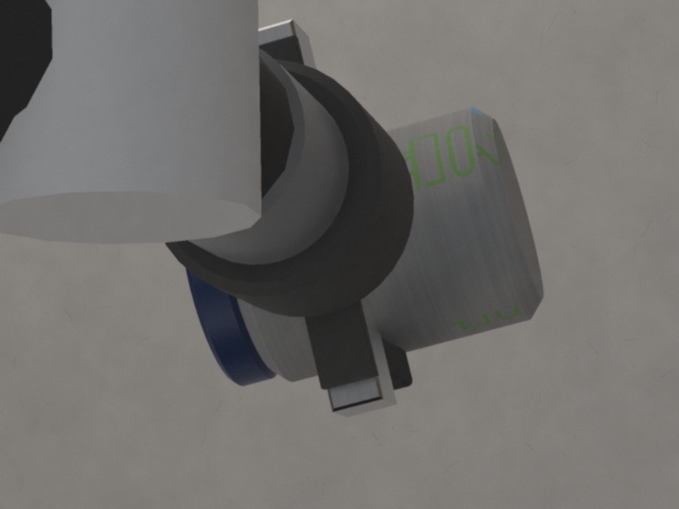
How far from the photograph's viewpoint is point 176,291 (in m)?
1.692

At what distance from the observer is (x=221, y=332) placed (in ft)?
2.385

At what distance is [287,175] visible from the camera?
540 mm

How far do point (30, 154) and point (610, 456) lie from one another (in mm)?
1270

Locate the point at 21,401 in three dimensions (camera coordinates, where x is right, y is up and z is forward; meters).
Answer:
(-0.252, -0.117, 1.675)

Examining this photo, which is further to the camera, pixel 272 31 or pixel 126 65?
pixel 272 31

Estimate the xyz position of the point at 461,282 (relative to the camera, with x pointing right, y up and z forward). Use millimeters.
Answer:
(41, -10, 712)

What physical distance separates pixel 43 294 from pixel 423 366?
12.19 inches

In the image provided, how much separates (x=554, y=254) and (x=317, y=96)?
3.644 ft

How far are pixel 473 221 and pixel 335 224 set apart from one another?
4.60 inches

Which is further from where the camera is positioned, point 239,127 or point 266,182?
point 266,182

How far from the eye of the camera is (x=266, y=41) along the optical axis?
0.680 meters

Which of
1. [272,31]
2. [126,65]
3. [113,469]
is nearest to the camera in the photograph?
[126,65]

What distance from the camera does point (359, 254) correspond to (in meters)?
0.607

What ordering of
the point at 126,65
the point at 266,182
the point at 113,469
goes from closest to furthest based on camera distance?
the point at 126,65
the point at 266,182
the point at 113,469

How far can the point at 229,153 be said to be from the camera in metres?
0.456

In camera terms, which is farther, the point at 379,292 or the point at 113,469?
the point at 113,469

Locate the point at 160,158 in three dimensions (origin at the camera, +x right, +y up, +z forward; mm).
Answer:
(-38, 20, 444)

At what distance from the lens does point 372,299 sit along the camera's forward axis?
716 millimetres

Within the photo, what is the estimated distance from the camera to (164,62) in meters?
0.448

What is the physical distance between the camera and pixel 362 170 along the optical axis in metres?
0.599

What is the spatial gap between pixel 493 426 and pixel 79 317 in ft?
1.120

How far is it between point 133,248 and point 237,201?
1.249 m
